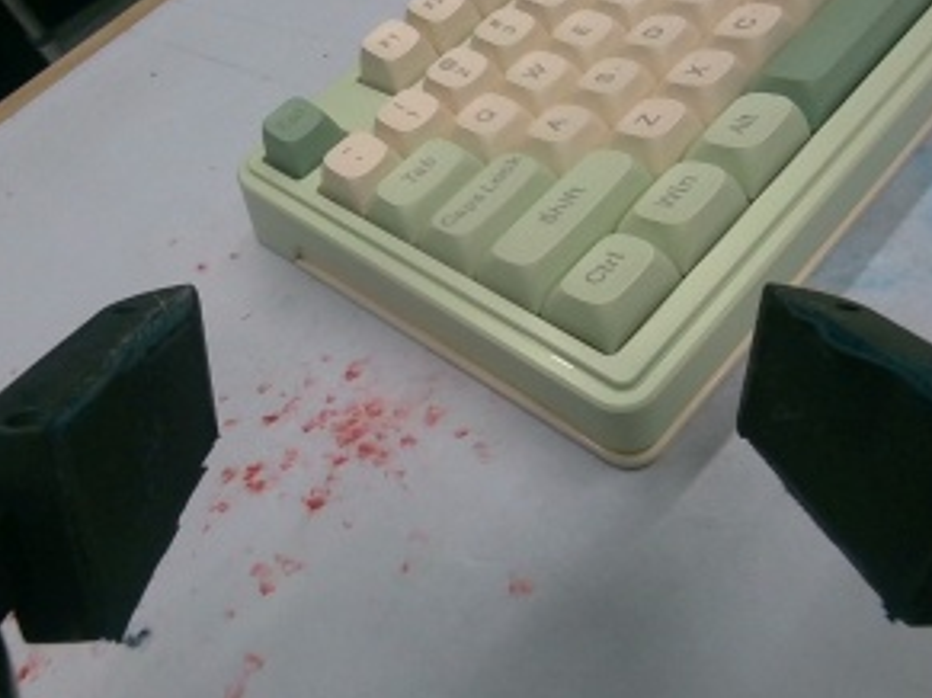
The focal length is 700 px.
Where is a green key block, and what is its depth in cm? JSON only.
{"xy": [302, 132], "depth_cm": 18.4}
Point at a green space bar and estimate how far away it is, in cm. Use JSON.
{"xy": [863, 20], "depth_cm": 15.3}
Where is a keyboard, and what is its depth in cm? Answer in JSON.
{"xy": [584, 155], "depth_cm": 15.9}
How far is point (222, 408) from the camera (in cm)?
18.6
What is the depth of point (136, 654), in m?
0.150
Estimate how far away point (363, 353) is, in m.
0.182
